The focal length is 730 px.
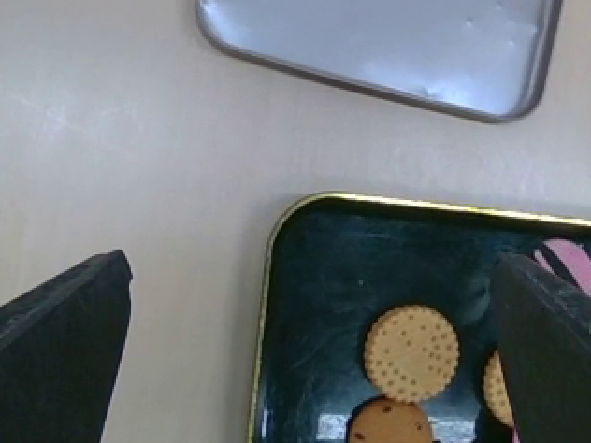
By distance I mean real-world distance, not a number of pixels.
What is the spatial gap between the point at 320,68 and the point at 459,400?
7.23 inches

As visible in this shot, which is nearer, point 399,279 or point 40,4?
point 40,4

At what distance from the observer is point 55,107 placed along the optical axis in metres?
0.34

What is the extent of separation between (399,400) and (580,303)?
0.26 m

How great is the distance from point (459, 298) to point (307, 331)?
81 mm

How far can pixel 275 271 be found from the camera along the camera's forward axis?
358mm

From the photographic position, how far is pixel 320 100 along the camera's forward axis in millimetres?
363

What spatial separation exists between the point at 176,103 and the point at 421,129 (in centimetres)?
12.4

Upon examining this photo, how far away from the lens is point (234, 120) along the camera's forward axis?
1.164 feet

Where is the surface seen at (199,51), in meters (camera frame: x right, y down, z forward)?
(-0.046, -0.082, 0.351)

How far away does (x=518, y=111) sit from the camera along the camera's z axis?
0.38m

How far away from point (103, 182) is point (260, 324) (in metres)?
0.10

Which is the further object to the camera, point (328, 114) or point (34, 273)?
point (328, 114)

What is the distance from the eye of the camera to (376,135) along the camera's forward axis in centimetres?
36.8

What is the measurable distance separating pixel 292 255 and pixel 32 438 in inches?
10.00

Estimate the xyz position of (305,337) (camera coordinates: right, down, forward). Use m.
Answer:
(0.006, 0.056, 0.362)

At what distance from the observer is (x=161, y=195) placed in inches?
13.76

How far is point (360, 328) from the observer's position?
0.37 meters

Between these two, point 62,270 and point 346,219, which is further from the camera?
point 346,219

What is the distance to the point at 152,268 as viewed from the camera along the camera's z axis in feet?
1.15

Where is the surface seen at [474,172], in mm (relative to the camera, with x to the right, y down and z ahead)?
(94, -26, 378)
